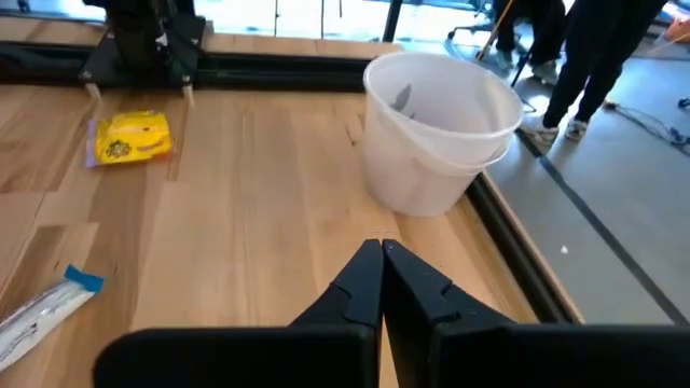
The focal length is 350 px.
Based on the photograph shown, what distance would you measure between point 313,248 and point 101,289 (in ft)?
0.540

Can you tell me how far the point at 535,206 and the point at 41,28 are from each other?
182.9 centimetres

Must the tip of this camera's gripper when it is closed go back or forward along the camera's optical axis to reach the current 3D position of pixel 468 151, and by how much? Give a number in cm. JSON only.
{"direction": "forward", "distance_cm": 16.9}

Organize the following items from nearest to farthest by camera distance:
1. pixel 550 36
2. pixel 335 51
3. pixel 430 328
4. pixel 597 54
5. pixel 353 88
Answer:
pixel 430 328 → pixel 353 88 → pixel 335 51 → pixel 597 54 → pixel 550 36

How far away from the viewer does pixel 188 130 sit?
0.401 meters

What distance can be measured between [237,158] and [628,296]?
1675 millimetres

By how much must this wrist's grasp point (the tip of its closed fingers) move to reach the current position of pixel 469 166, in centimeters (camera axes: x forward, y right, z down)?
(18.2, 8.7, -4.2)

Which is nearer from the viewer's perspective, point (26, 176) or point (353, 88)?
point (26, 176)

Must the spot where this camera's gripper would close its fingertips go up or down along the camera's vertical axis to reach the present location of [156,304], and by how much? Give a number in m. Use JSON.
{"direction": "down", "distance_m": 0.063}

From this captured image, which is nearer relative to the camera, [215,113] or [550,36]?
[215,113]

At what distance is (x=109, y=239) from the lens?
29.0cm

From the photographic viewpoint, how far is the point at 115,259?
279 mm

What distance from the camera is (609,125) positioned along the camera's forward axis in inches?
94.01

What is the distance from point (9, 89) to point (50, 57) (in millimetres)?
59

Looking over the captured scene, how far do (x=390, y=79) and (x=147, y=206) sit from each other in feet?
0.875

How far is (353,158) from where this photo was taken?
1.348ft

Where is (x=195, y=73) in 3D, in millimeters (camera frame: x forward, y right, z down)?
(450, -202, -156)

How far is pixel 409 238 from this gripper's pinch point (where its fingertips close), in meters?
0.237

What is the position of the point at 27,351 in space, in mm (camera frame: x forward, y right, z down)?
(226, -210, 102)

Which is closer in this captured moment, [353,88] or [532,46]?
[353,88]

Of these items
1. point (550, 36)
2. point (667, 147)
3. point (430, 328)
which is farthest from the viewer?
point (550, 36)

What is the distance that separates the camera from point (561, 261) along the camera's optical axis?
148.9cm

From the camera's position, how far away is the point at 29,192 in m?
0.310

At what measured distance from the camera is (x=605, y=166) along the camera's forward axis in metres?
2.033

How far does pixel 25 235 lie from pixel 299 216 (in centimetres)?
22.2

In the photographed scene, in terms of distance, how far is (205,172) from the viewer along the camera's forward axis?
0.360 meters

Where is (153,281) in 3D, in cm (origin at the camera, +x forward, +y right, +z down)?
(27.2, -15.5, 6.8)
